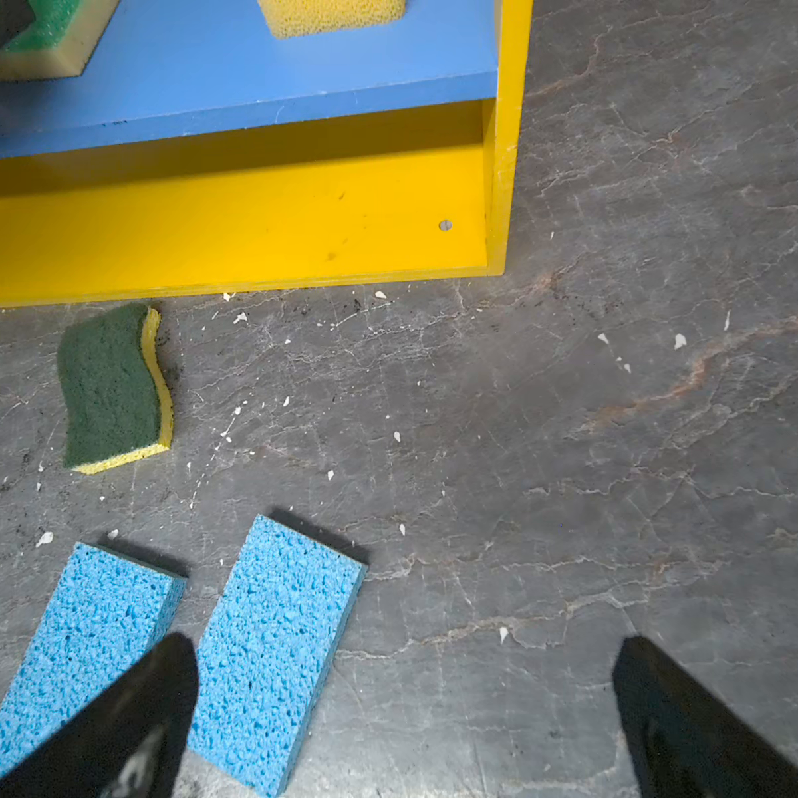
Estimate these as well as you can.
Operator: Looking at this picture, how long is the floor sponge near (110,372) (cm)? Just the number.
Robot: 11.3
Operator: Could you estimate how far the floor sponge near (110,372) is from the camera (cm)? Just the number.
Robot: 32.2
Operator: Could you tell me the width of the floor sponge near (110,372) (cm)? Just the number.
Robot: 7.6
